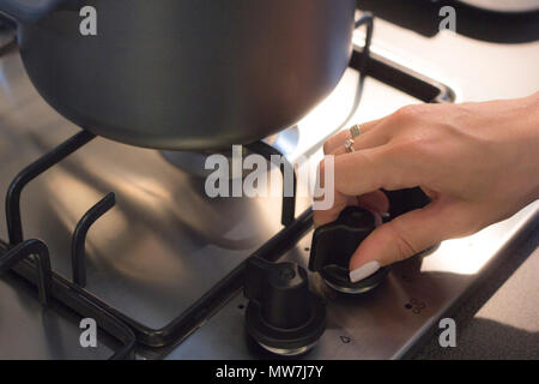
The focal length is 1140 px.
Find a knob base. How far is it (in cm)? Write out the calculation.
Pixel: (286, 335)
Edges: (247, 331), (325, 328)
Apparent size = √((325 − 247)² + (331 − 328)²) = 78 px
Physical size ≈ 4.2 cm
Distance = focal length × physical size / apparent size = 1140 × 4.2 / 78 = 61.4 cm
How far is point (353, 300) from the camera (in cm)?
65.6
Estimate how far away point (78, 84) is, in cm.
62.1
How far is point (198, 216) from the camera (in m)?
0.708
